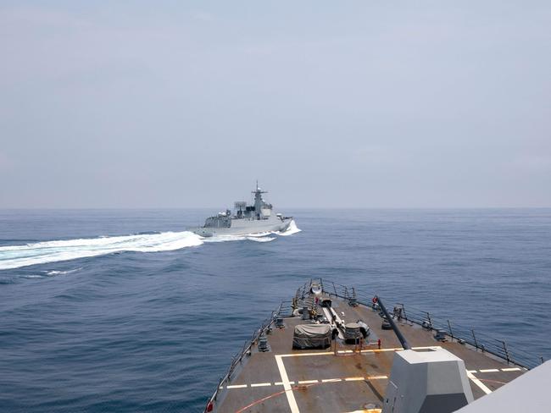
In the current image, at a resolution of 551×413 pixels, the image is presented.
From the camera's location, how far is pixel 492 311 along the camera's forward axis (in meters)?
44.8

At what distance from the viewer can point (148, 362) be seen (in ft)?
99.1

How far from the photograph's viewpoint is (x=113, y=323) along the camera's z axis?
40156 mm

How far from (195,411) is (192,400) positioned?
133cm

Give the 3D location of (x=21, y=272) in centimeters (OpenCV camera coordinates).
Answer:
(-3996, 1034, 6481)

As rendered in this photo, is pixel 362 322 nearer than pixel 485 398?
No

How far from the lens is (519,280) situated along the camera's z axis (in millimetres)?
59312

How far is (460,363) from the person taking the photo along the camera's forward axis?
1291 centimetres

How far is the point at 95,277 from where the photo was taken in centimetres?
6194

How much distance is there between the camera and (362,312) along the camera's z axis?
103 feet

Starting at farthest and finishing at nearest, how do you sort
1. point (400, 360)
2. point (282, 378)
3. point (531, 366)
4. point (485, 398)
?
1. point (531, 366)
2. point (282, 378)
3. point (400, 360)
4. point (485, 398)

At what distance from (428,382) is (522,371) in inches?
417

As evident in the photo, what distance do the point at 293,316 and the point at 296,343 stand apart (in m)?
7.52

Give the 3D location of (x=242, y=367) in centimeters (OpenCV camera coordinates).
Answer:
(-170, 821, 2094)

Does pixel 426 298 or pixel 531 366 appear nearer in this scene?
pixel 531 366

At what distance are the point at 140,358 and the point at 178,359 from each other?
9.59ft

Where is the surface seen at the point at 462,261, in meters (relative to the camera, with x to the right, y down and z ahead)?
(34.64, 10.29, 76.31)

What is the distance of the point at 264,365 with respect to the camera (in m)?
21.2

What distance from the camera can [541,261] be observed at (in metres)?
76.2

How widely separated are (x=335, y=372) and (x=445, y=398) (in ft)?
26.5

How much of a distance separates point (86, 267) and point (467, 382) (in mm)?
68605

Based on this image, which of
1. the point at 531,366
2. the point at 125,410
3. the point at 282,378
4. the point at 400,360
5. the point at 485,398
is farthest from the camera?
the point at 531,366

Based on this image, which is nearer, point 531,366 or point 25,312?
point 531,366
